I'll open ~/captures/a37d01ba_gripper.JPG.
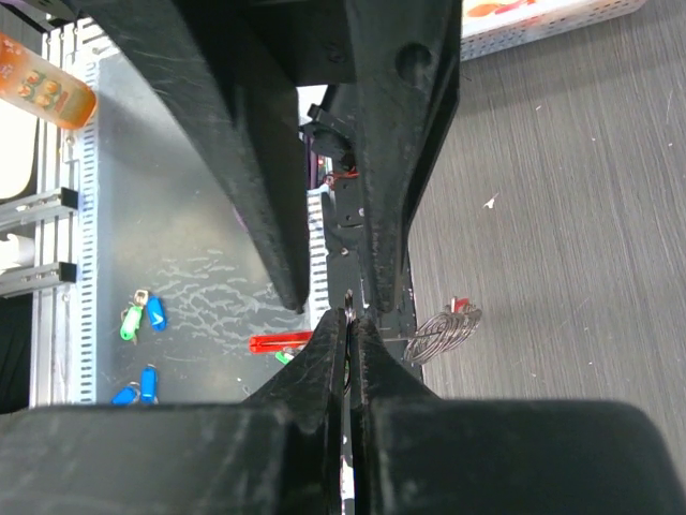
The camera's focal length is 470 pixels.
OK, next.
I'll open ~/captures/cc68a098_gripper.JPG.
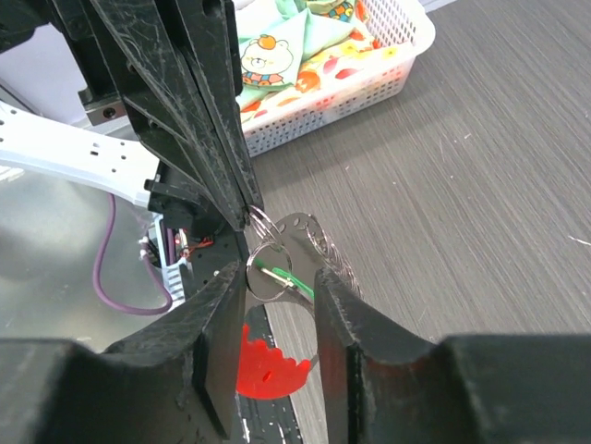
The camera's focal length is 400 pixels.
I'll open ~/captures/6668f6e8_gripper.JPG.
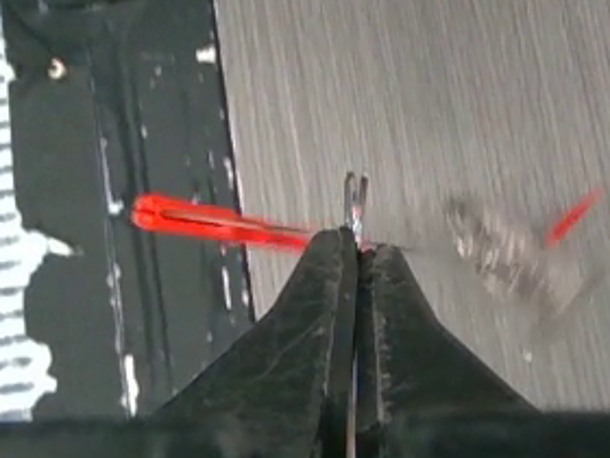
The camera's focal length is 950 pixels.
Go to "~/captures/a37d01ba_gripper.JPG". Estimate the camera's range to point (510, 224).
About 50.6 cm.
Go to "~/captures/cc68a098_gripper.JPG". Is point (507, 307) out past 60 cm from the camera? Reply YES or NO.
NO.
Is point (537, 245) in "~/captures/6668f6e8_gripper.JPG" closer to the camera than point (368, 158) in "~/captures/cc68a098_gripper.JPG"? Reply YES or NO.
YES.
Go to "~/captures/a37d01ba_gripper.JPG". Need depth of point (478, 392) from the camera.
About 49.0 cm.
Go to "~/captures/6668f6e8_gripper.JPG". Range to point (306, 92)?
About 43.4 cm.
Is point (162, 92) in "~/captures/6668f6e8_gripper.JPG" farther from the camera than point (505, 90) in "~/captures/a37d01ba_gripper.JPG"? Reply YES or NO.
NO.
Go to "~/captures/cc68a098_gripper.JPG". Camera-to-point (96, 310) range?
About 55.8 cm.
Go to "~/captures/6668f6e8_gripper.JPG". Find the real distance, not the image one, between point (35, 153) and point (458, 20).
About 20.6 cm.
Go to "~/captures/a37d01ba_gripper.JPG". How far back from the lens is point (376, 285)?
About 13.8 cm.
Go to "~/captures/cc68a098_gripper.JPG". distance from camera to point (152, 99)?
About 17.1 cm.
